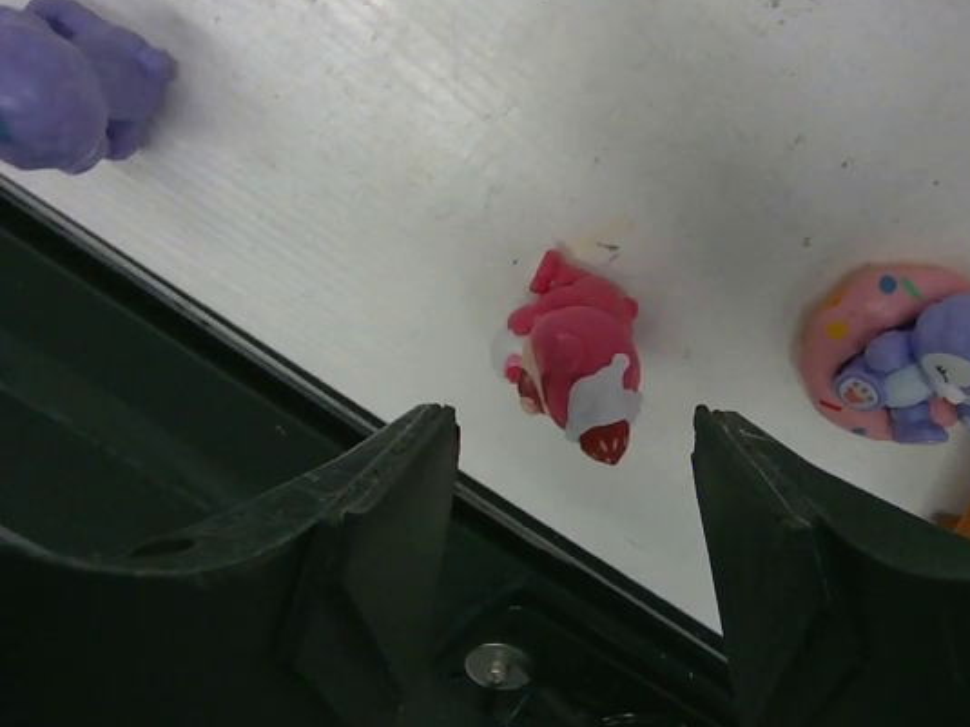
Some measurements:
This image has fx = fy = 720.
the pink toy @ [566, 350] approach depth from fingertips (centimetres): 3
